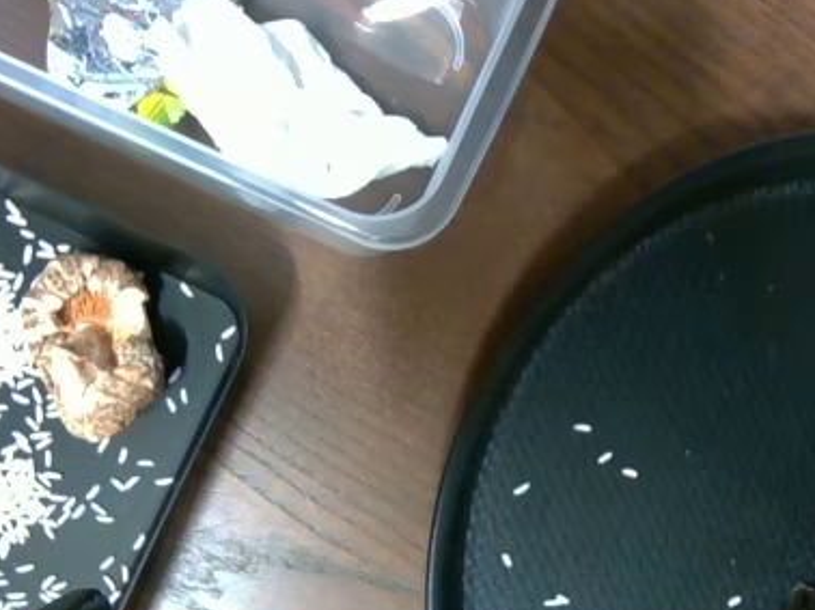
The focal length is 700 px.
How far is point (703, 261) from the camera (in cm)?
28.5
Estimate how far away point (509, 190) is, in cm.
28.0
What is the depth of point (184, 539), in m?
0.264
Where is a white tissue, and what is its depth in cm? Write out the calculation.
Position in the image: (298, 128)
Edges: (237, 164), (327, 53)
Span in pixels = √((327 − 237)² + (164 − 53)²) = 143 px
True span ≈ 5.1 cm
Depth = focal length × true span ÷ span in pixels = 700 × 5.1 ÷ 143 = 25.0 cm
